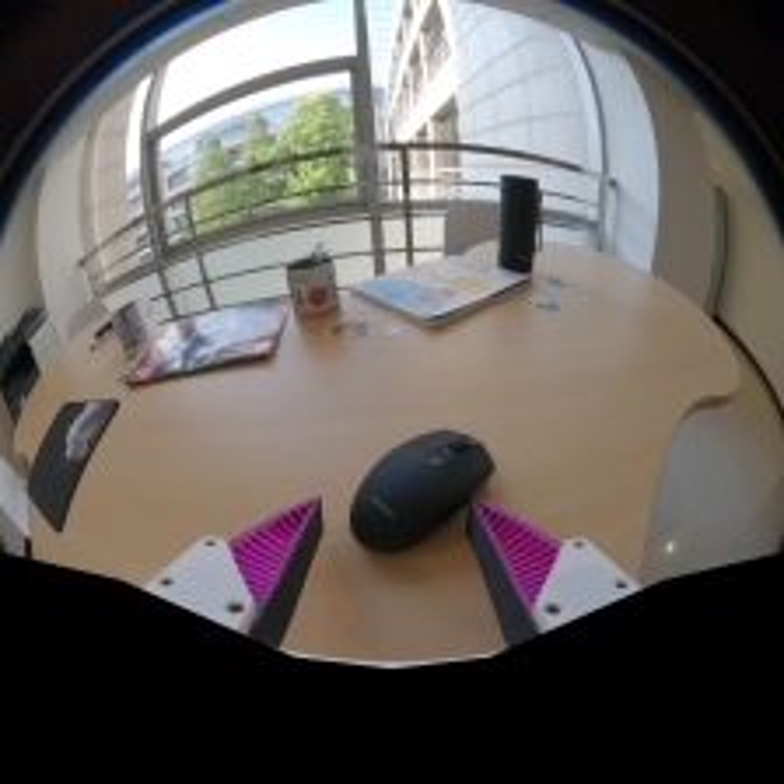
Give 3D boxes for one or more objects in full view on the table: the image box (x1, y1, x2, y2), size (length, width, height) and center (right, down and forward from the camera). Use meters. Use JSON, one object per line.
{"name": "black computer mouse", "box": [350, 430, 494, 553], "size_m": [0.101, 0.056, 0.041], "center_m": [0.020, 0.066, 0.193]}

